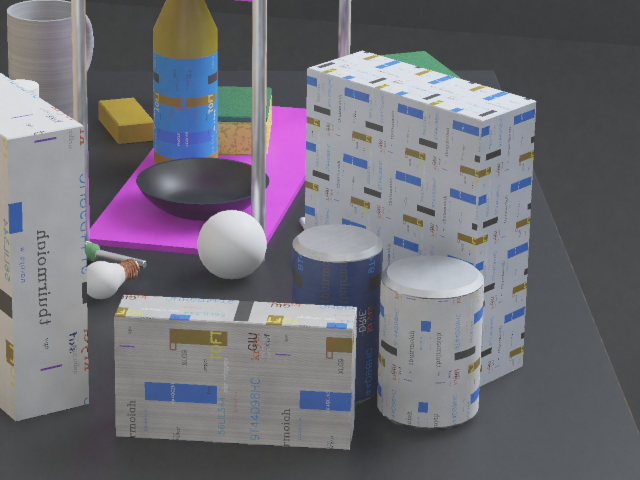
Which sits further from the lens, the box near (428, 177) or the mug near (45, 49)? the mug
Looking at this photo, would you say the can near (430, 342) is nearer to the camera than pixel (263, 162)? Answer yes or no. yes
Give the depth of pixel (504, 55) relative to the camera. around 16.1 feet
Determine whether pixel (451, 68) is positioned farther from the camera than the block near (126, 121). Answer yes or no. yes
